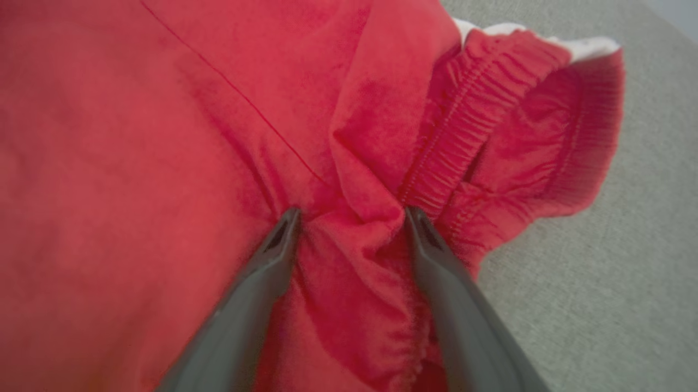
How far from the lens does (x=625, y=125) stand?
0.101m

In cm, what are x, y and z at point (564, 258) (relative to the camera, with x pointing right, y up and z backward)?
(7.5, -1.8, -8.9)

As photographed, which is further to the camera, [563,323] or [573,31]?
[573,31]

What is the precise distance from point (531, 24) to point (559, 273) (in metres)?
0.106

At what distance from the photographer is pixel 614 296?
89 millimetres

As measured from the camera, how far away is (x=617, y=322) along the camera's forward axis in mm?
88

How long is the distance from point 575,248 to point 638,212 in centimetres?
3.5

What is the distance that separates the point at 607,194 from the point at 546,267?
0.041 meters

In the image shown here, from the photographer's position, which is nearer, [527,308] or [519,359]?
[519,359]

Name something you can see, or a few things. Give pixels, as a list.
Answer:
- red elastic-banded cloth [137, 163]

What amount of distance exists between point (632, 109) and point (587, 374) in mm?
108

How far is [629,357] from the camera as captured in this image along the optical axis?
86 millimetres

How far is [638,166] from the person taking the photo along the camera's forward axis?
98mm

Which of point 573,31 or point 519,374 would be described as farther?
point 573,31

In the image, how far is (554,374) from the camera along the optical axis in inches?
3.27

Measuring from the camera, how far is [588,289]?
0.088 meters

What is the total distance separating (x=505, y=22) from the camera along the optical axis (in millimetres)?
109

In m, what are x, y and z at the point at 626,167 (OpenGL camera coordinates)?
(0.109, 0.016, -0.098)
